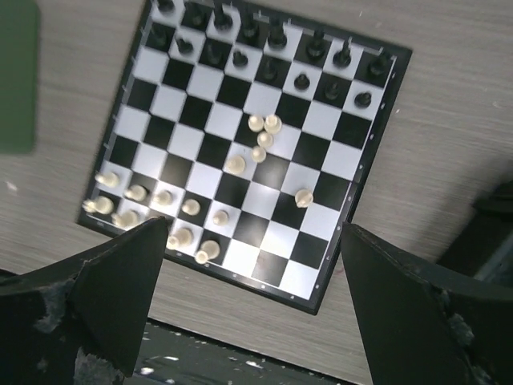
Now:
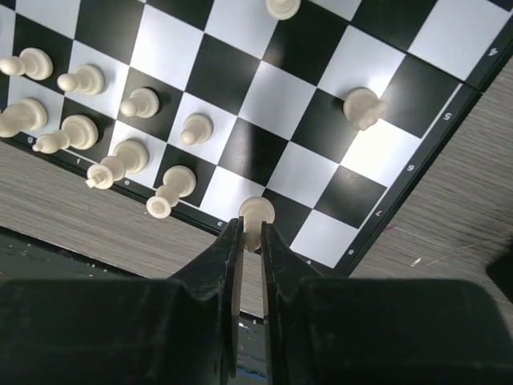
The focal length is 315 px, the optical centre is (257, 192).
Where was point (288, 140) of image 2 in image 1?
[269, 220]
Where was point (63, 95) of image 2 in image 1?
[149, 207]
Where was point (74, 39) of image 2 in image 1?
[158, 179]
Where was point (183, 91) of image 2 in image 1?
[212, 199]
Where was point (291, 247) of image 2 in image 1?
[279, 287]
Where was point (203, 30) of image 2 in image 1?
[221, 170]
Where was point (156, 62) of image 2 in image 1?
[199, 187]
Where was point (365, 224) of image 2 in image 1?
[322, 266]
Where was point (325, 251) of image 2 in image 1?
[301, 288]
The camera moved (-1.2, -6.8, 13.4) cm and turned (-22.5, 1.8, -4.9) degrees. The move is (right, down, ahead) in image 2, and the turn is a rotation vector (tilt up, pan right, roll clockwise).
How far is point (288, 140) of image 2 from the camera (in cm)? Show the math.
Match in image 1: (269, 220)
Lens distortion: small
Without the rotation = (269, 220) rotated by (22.5, -1.8, 4.9) degrees = (262, 94)
Shift in y = 94 - 140 = -46 px
Pixels from centre = 94 - 192 = -98 px
Depth = (focal length * move down - pixels from centre * move ahead) / shift = (315 * (-6.8) - (-98) * 13.4) / (-46) = (-2142 - (-1313.2)) / (-46) = -828.8 / (-46) = 18.0 cm
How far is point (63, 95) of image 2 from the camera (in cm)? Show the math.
Match in image 1: (149, 207)
Lens distortion: small
Without the rotation = (149, 207) rotated by (22.5, -1.8, 4.9) degrees = (135, 67)
Shift in x = 135 - 63 = 72 px
Pixels from centre = 135 - 257 = -122 px
Depth = (focal length * move right - pixels from centre * move ahead) / shift = (315 * (-1.2) - (-122) * 13.4) / 72 = (-378 - (-1634.8)) / 72 = 1256.8 / 72 = 17.5 cm
